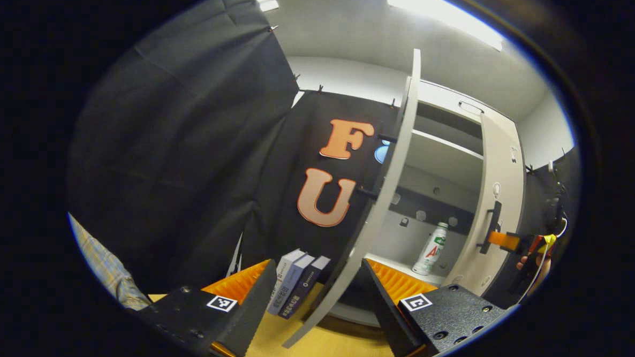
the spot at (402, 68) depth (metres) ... 1.35
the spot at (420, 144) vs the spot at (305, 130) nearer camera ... spot at (420, 144)
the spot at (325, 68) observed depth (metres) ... 1.39
